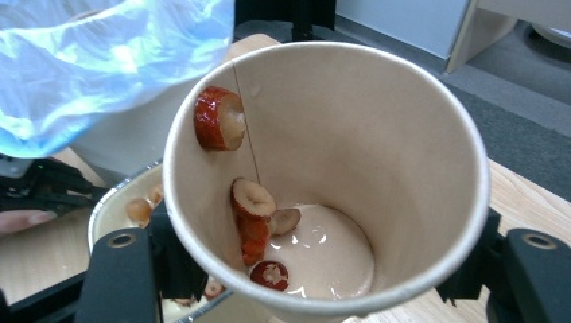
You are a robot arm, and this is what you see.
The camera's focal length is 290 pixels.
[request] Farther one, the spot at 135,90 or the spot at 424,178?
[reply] The spot at 135,90
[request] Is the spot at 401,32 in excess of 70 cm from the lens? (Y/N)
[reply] Y
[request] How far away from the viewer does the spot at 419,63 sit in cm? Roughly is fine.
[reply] ~153 cm
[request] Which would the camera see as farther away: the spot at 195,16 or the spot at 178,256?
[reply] The spot at 195,16
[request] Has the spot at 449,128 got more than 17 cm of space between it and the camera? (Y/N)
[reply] N
